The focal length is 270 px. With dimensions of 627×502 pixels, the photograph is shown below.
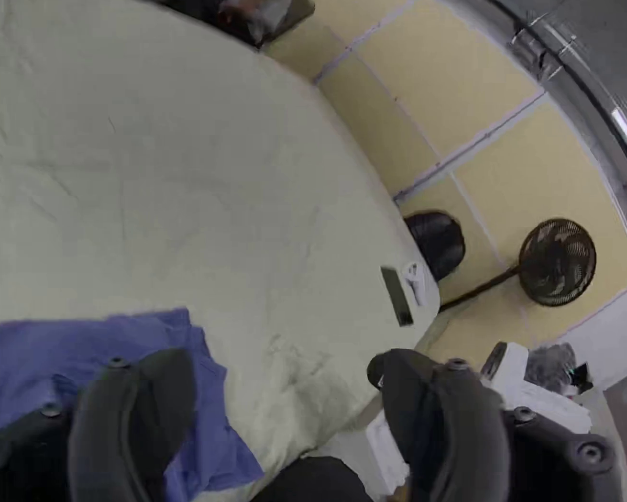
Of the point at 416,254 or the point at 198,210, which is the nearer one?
the point at 198,210

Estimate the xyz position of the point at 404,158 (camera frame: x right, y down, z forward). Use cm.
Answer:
(48.3, -47.5, 132.7)

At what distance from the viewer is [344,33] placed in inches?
57.17

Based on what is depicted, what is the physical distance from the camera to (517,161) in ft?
3.291

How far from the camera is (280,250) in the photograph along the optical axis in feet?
1.508

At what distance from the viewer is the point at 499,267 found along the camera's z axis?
1084mm

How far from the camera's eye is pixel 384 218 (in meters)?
0.897

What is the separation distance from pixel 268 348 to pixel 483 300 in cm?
115.3

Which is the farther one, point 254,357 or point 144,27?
point 144,27

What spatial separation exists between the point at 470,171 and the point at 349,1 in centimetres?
150.0

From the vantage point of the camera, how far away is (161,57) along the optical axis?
0.449m

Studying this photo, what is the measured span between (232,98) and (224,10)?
0.777 m

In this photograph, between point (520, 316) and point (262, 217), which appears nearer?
point (262, 217)

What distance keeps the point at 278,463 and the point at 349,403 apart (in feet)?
0.552

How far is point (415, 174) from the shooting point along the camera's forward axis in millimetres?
1299

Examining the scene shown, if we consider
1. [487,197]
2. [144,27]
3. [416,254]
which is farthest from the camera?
[487,197]

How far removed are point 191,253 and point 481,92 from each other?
4.852ft

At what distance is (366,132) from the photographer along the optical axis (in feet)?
4.726

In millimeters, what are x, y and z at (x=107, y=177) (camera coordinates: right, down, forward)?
(-265, -90, 275)

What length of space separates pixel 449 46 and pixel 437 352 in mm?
1623

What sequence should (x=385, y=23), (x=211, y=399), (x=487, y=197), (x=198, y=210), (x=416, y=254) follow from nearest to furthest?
(x=211, y=399) → (x=198, y=210) → (x=416, y=254) → (x=487, y=197) → (x=385, y=23)

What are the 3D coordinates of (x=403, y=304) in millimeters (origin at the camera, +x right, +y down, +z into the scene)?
(241, 145, 700)

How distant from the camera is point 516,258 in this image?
1.036 m
